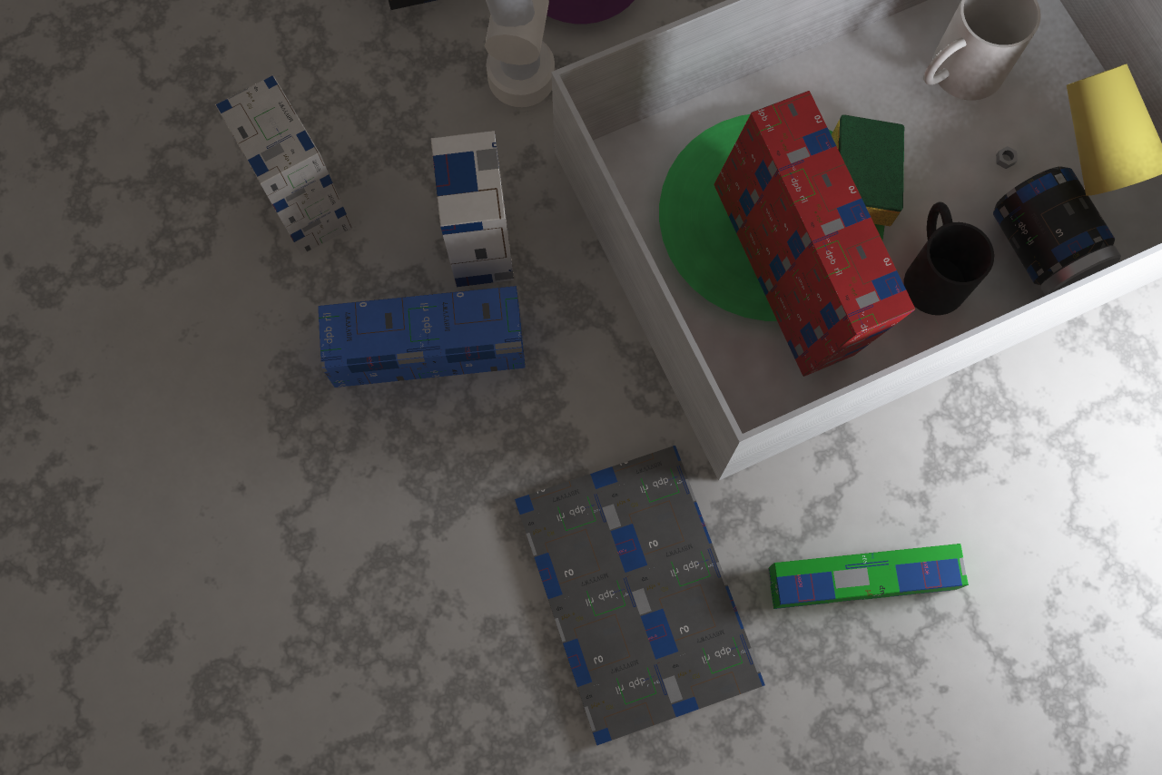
Check whether the width of the box seen at (421,337) is under 0.1 m. Return a boolean.
true

how big is the box seen at (421,337) lengthwise
0.20 m

